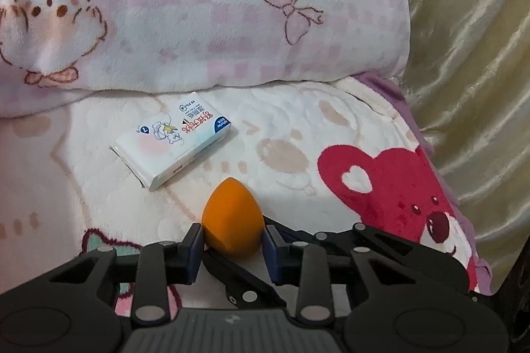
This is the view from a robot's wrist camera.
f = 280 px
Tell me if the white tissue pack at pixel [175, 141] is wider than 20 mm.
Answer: Yes
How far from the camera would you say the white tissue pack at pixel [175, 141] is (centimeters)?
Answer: 19.0 cm
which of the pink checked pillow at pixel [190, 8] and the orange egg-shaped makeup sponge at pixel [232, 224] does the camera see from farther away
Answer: The pink checked pillow
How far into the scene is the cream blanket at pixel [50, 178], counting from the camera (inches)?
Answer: 6.5 in
